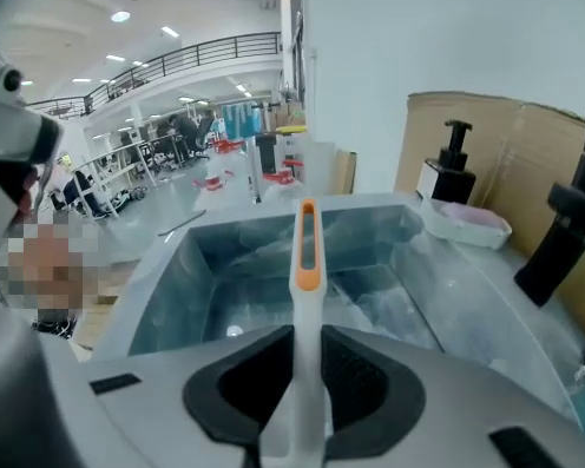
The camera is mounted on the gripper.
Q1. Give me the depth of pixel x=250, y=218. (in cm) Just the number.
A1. 25

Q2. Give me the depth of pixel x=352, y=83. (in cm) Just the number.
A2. 66

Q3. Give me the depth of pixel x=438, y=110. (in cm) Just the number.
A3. 26

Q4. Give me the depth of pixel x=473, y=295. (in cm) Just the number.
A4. 13

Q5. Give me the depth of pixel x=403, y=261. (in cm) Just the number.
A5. 27

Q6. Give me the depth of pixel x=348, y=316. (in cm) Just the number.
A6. 25

